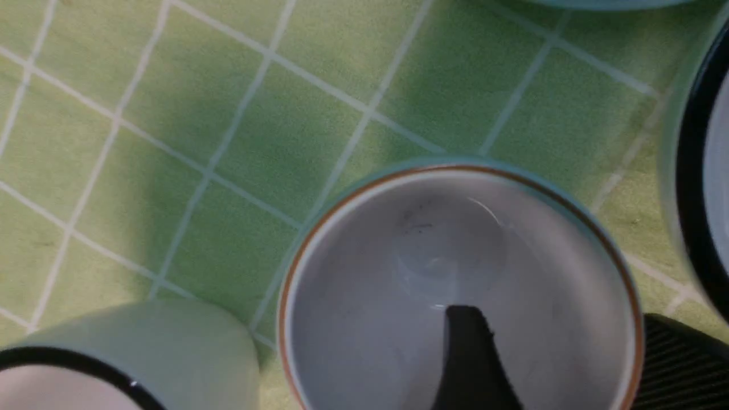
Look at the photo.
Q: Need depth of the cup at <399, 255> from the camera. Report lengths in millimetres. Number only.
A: 162
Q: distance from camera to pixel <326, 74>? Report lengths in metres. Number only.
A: 0.174
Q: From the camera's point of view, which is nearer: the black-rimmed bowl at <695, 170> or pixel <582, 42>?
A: black-rimmed bowl at <695, 170>
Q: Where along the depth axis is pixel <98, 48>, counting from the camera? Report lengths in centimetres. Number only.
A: 18.5
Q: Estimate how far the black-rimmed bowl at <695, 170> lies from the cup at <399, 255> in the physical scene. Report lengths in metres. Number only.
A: 0.082
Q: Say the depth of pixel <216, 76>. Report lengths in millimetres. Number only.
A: 180
